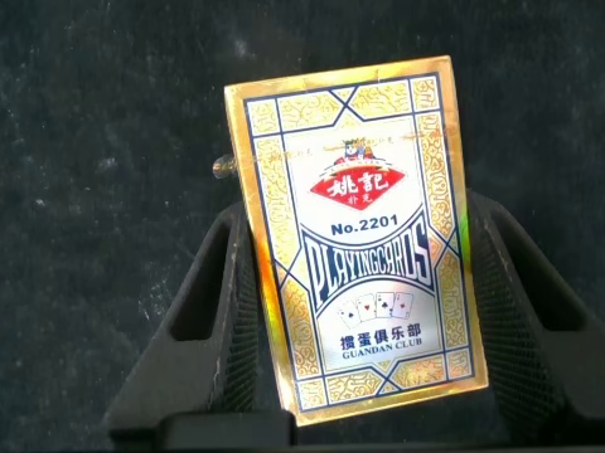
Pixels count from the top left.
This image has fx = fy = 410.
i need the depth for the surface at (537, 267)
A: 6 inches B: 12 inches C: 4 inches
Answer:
C: 4 inches
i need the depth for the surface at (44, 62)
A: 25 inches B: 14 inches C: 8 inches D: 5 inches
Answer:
D: 5 inches
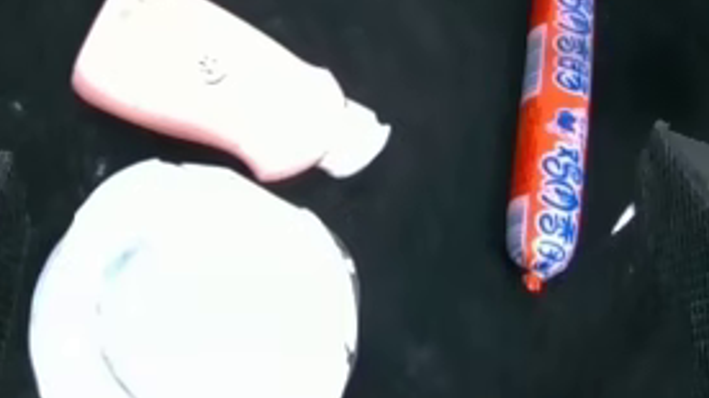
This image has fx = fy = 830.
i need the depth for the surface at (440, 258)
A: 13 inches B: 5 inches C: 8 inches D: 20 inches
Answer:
A: 13 inches
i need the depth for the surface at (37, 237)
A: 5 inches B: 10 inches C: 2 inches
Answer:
B: 10 inches
